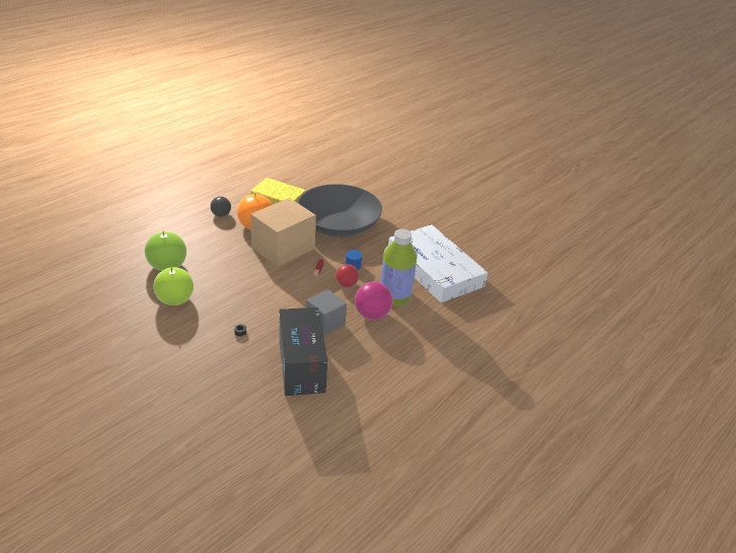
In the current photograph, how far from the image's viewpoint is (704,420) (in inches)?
42.71

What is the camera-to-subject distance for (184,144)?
5.452ft

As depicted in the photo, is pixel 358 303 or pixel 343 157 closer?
pixel 358 303

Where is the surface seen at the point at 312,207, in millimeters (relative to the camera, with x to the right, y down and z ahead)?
(-117, -146, 1455)

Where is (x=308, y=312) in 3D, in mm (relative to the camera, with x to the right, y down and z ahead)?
(-96, 57, 1108)

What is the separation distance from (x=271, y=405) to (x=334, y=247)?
1.407 feet

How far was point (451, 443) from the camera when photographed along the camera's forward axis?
1.009 metres

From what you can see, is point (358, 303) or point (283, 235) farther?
point (283, 235)

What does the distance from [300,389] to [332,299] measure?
0.183 meters

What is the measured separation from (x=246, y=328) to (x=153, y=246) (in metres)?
0.237

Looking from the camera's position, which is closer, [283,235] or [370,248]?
[283,235]

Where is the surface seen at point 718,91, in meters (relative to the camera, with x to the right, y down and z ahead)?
(1.119, -0.590, 2.208)

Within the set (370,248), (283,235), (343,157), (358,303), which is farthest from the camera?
(343,157)

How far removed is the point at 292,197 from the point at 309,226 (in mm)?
147

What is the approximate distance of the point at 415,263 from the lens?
3.959 feet

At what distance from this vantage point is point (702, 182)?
67.51 inches

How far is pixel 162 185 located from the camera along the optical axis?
150.9cm

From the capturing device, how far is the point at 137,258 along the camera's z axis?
1298mm

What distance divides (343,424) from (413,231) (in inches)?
19.22

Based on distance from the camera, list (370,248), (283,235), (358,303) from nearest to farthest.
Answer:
(358,303)
(283,235)
(370,248)

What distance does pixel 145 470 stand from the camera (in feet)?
3.057

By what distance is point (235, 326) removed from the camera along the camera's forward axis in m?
1.156

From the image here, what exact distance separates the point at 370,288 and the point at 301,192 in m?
0.376
